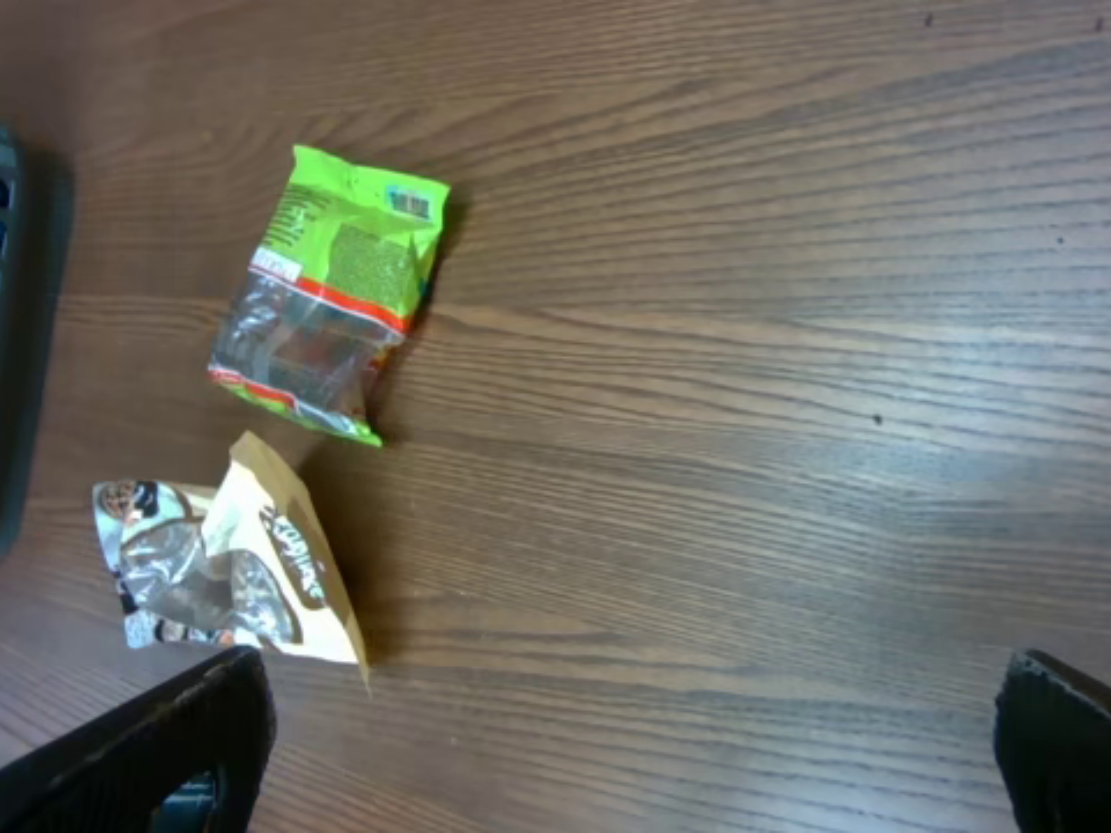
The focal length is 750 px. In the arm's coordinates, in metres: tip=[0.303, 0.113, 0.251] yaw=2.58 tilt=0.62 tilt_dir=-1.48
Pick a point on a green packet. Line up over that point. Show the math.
Green packet: at (320, 315)
Going straight down, the gripper lands at: (866, 518)
Offset right in the picture ≈ -0.303 m
Offset up in the picture ≈ 0.108 m
Picture right, in the arm's axes = (cos(yaw), sin(yaw)) = (cos(2.58), sin(2.58)) = (-0.846, 0.533)
Picture up, in the arm's axes = (-sin(yaw), cos(yaw)) = (-0.533, -0.846)
Move = offset right × picture right + offset up × picture up = -0.303 × (-0.846, 0.533) + 0.108 × (-0.533, -0.846) = (0.199, -0.253) m
Goal = tip + move = (0.303, 0.113) + (0.199, -0.253) = (0.502, -0.140) m
Distance to move = √(0.199² + (-0.253)²) = 0.322 m
Lined up already (within 0.02 m)? 0.322 ≥ 0.02, so no
